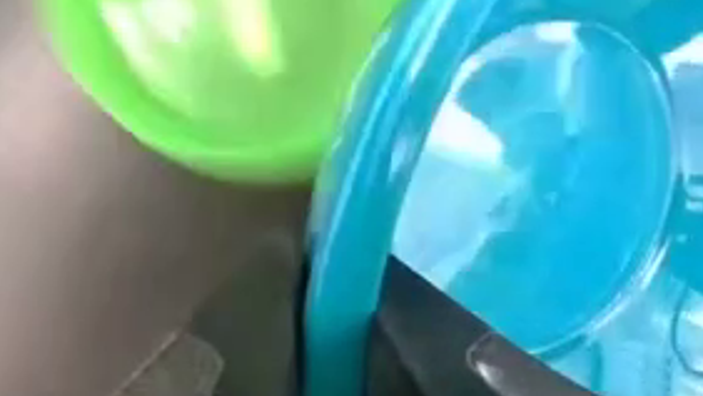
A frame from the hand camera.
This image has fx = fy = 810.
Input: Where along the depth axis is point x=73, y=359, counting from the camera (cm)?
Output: 25.9 cm.
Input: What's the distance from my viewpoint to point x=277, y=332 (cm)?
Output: 7.6 cm.
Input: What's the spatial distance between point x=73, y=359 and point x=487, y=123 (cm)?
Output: 17.9 cm.
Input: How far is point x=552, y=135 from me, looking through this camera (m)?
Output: 0.144 m.
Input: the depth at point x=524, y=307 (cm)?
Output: 14.8 cm.
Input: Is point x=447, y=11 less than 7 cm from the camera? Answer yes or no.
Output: No.
